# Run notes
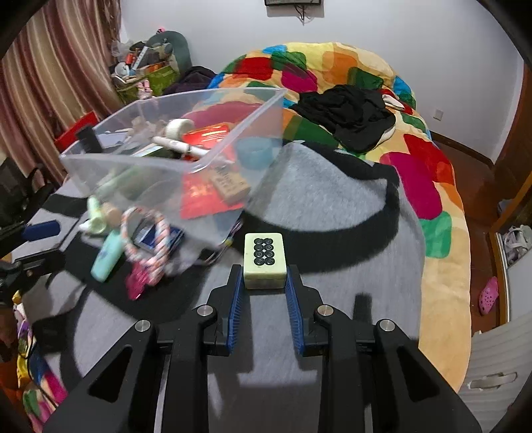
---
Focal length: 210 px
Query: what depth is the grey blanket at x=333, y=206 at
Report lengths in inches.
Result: 6.6 inches
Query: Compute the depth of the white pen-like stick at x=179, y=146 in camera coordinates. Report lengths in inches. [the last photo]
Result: 7.7 inches
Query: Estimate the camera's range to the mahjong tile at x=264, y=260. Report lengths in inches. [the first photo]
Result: 4.6 inches
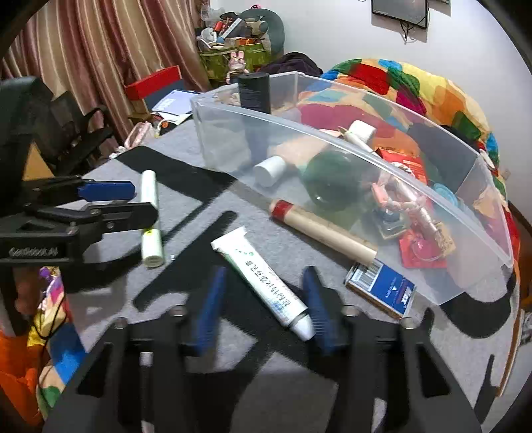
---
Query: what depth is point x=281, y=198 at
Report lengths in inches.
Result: 6.2 inches
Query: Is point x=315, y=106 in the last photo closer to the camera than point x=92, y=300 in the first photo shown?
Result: no
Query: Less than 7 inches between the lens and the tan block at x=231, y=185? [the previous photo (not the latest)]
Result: yes
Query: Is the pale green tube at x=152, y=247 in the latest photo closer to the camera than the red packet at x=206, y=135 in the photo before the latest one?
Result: yes
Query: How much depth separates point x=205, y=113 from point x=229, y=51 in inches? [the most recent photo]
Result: 42.0 inches
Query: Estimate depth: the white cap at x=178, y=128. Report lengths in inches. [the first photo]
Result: 9.0 inches
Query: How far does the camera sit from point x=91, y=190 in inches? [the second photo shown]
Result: 5.5 inches
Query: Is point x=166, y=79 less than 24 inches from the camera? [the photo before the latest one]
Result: no
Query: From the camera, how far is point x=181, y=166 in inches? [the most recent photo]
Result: 8.0 inches
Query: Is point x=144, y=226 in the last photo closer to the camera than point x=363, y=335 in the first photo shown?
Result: no
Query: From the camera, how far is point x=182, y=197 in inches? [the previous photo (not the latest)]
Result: 4.7 inches
